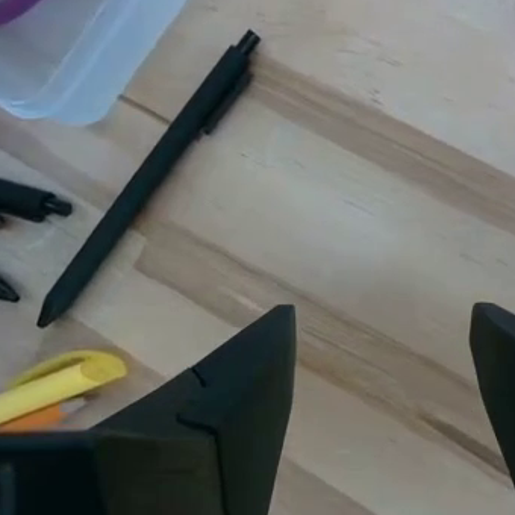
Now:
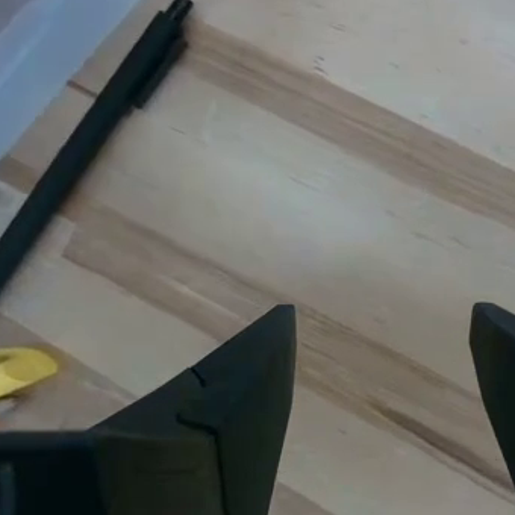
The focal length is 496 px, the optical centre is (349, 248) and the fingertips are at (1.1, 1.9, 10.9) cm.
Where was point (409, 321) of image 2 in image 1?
[456, 338]
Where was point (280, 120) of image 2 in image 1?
[338, 147]
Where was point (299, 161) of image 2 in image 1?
[355, 186]
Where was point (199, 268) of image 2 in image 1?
[259, 282]
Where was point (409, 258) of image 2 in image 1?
[456, 278]
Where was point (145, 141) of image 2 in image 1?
[213, 164]
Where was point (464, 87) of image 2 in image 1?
[513, 121]
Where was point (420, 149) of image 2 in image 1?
[471, 177]
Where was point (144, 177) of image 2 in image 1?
[210, 197]
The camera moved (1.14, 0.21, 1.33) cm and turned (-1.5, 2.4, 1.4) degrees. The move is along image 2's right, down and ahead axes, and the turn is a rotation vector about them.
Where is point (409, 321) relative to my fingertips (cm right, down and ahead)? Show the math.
In image 1: (456, 338)
Lens distortion: small
Without the rotation = (456, 338) rotated by (1.5, -2.4, -1.4) degrees = (436, 322)
Disparity in x = 436 − 409 = 27 px
Pixels from centre = 436 − 349 = 87 px
Depth = (focal length × move right − pixels from centre × move ahead) ÷ disparity = (496 × 1.14 − 87 × 1.33) ÷ 27 = (565.44 − 115.71) ÷ 27 = 449.73 ÷ 27 = 16.7 cm
Right of the camera = (x − centre x) × depth ÷ focal length = (409 − 349) × 16.7 ÷ 496 = 2.0 cm
Down from the camera = (y − centre y) × depth ÷ focal length = (321 − 248) × 16.7 ÷ 496 = 2.5 cm
From the fingertips = (right, down, depth) − fingertips = (2.0, 2.5, 16.7) − (1.1, 1.9, 10.9) = (0.9, 0.6, 5.8) cm
Between the fingers? no
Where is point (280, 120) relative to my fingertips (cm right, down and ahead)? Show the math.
In image 1: (338, 147)
Lens distortion: small
Without the rotation = (338, 147) rotated by (1.5, -2.4, -1.4) degrees = (314, 134)
Disparity in x = 314 − 280 = 34 px
Pixels from centre = 314 − 349 = -35 px
Depth = (focal length × move right − pixels from centre × move ahead) ÷ disparity = (496 × 1.14 − (-35) × 1.33) ÷ 34 = (565.44 − (-46.55)) ÷ 34 = 611.99 ÷ 34 = 18.0 cm
Right of the camera = (x − centre x) × depth ÷ focal length = (280 − 349) × 18.0 ÷ 496 = -2.5 cm
Down from the camera = (y − centre y) × depth ÷ focal length = (120 − 248) × 18.0 ÷ 496 = -4.6 cm
From the fingertips = (right, down, depth) − fingertips = (-2.5, -4.6, 18.0) − (1.1, 1.9, 10.9) = (-3.6, -6.5, 7.1) cm
Between the fingers? no
